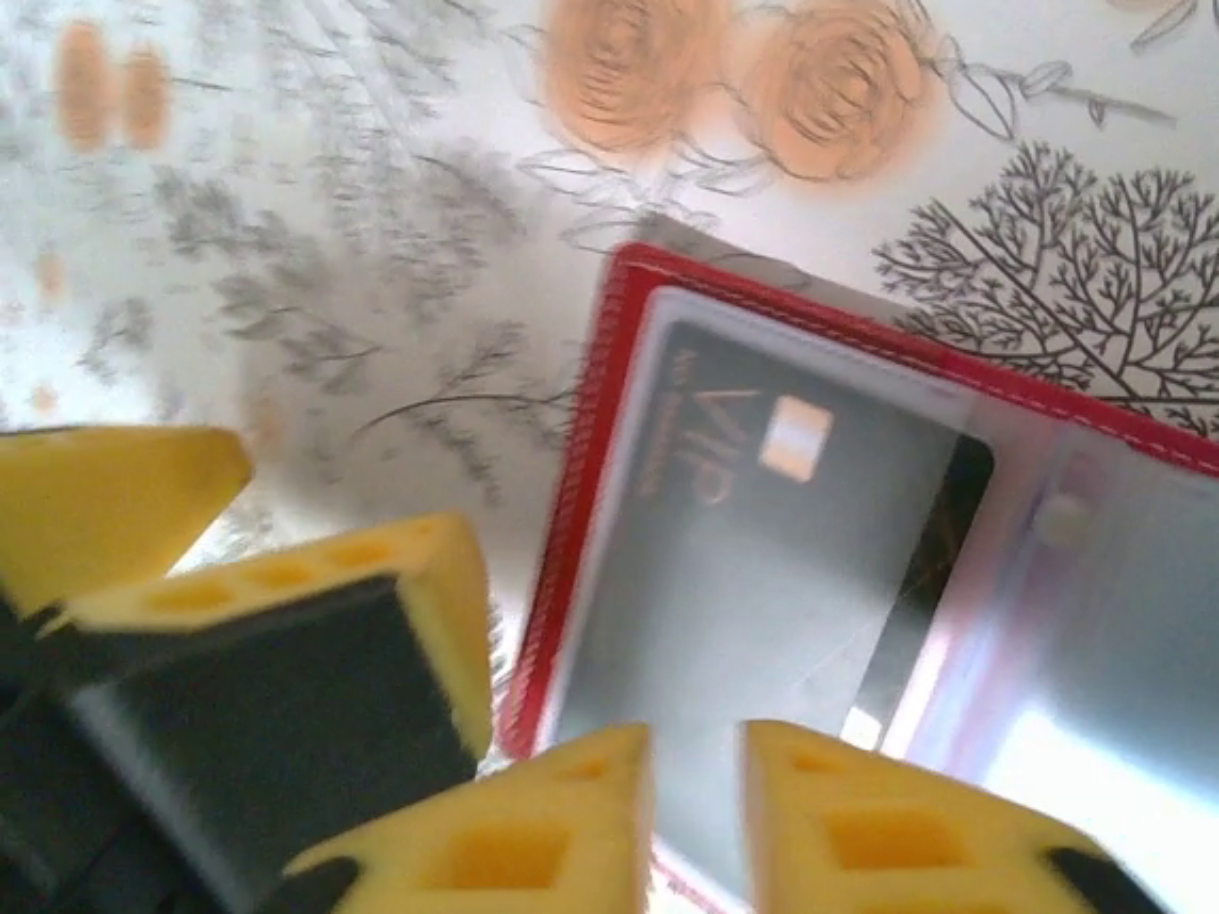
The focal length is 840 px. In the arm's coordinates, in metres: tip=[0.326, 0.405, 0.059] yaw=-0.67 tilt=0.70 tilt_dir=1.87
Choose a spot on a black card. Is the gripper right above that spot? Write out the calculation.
Black card: pixel (764, 561)
Going straight down, the gripper lands at: (855, 654)
Gap right in the image ≈ -0.016 m
Gap up in the image ≈ 0.013 m
Image right, in the arm's axes = (cos(yaw), sin(yaw)) = (cos(-0.67), sin(-0.67)) = (0.784, -0.621)
Image up, in the arm's axes = (-sin(yaw), cos(yaw)) = (0.621, 0.784)
Move = gap right × image right + gap up × image up = -0.016 × (0.784, -0.621) + 0.013 × (0.621, 0.784) = (-0.004, 0.020) m
Goal = tip + move = (0.326, 0.405) + (-0.004, 0.020) = (0.322, 0.425) m
Length of the move = √((-0.004)² + 0.020²) = 0.02040 m
Lined up (within 0.02 m)? 0.02040 ≥ 0.02, so no
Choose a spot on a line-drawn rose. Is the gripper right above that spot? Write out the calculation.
Line-drawn rose: pixel (642, 7)
Going straight down, the gripper lands at: (855, 654)
Gap right in the image ≈ -0.035 m
Gap up in the image ≈ 0.106 m
Image right, in the arm's axes = (cos(yaw), sin(yaw)) = (cos(-0.67), sin(-0.67)) = (0.784, -0.621)
Image up, in the arm's axes = (-sin(yaw), cos(yaw)) = (0.621, 0.784)
Move = gap right × image right + gap up × image up = -0.035 × (0.784, -0.621) + 0.106 × (0.621, 0.784) = (0.038, 0.105) m
Goal = tip + move = (0.326, 0.405) + (0.038, 0.105) = (0.364, 0.510) m
Length of the move = √(0.038² + 0.105²) = 0.112 m
Lined up (within 0.02 m)? 0.112 ≥ 0.02, so no
